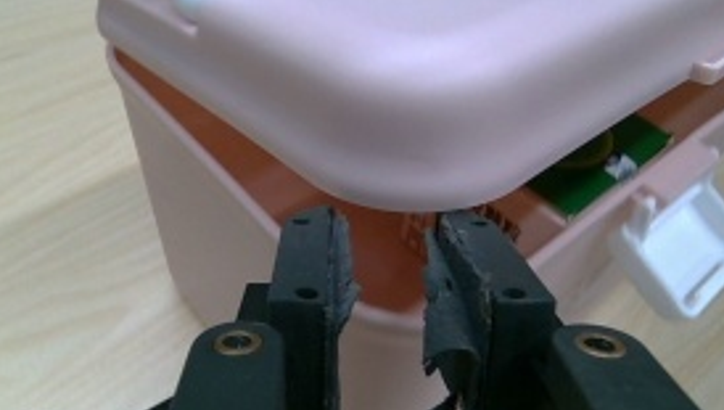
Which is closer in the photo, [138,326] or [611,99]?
[611,99]

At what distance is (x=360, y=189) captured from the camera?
0.354 feet

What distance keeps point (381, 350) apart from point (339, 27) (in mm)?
65

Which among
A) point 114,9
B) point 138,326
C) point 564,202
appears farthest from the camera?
point 138,326

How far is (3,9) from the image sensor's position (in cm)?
44.7

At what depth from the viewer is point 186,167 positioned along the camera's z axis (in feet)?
0.562

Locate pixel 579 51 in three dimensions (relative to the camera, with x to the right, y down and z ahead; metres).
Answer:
(0.050, -0.035, 0.136)

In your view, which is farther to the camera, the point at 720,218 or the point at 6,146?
the point at 6,146

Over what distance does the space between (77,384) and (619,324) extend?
0.824ft

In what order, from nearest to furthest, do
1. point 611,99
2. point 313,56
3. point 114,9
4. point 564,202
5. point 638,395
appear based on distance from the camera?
point 638,395
point 313,56
point 611,99
point 114,9
point 564,202

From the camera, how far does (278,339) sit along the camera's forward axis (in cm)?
6.9

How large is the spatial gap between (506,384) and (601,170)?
0.181 metres

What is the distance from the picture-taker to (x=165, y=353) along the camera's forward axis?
0.816ft

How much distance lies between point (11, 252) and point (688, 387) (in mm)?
330

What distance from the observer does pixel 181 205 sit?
0.650 feet

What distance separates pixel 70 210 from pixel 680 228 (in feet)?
0.932

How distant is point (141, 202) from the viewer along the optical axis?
312 millimetres

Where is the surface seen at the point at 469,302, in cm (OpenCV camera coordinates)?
(1.6, 1.5, 8.5)

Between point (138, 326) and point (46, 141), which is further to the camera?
point (46, 141)

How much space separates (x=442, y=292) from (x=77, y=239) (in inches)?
10.06

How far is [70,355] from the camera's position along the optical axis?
0.244 metres

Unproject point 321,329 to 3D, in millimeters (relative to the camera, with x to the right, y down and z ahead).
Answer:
(-5, 16, 74)

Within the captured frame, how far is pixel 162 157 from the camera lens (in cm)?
18.7
